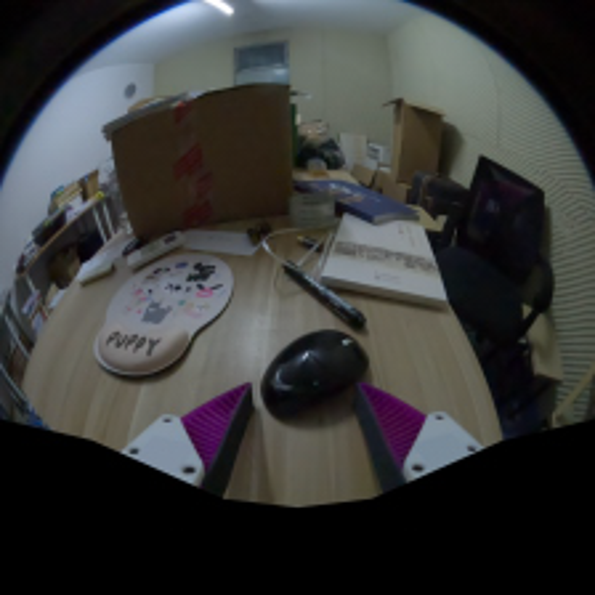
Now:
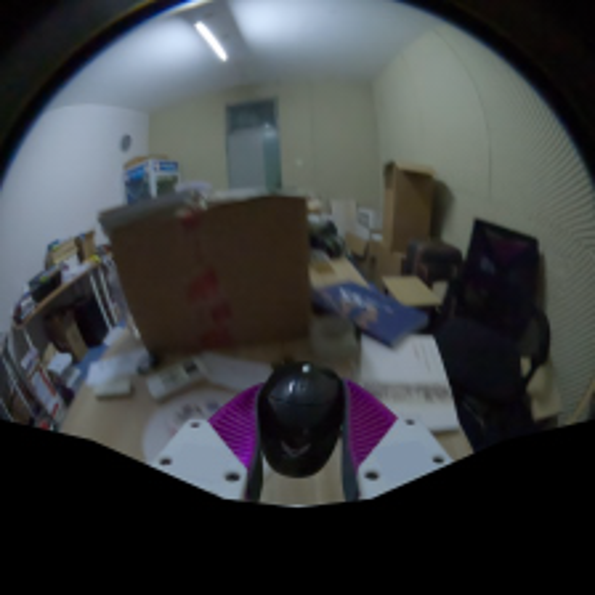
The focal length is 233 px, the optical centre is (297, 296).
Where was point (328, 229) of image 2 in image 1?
[328, 144]
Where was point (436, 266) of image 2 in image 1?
[441, 197]
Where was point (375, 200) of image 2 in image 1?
[386, 138]
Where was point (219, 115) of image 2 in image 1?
[227, 57]
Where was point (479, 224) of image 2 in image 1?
[484, 160]
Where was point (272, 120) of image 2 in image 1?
[282, 60]
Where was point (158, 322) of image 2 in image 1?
[146, 204]
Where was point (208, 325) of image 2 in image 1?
[192, 200]
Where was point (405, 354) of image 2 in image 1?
[388, 230]
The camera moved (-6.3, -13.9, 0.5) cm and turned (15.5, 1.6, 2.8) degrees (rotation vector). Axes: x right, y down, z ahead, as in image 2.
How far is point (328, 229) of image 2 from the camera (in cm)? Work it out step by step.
Same point in image 1: (328, 144)
Lens distortion: too large to triangulate
Estimated depth ≈ 117.8 cm
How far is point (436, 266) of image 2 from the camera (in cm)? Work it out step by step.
Same point in image 1: (441, 197)
Lens distortion: too large to triangulate
Estimated depth ≈ 150.1 cm
